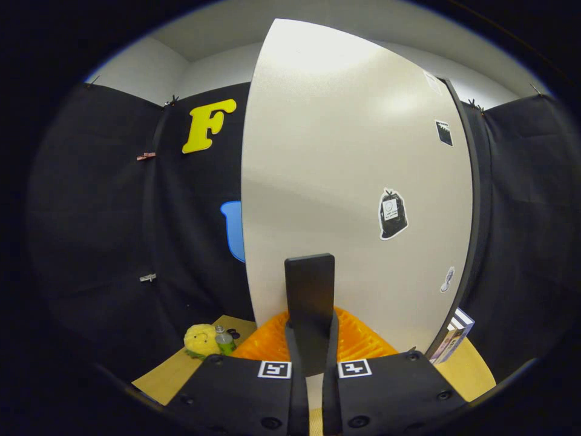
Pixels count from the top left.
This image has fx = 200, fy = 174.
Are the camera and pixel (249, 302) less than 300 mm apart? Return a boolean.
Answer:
false
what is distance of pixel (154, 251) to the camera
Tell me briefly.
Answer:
About 795 mm.
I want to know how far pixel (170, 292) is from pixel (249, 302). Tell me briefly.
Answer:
Around 430 mm, point to point.
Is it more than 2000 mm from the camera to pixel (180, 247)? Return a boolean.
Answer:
false
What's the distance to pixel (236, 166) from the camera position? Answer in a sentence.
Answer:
It's 749 mm away.
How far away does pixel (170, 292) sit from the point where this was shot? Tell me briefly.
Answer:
About 806 mm.
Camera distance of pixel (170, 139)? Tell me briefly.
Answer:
798 mm, roughly.
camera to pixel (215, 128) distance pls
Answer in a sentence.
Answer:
It's 755 mm away.
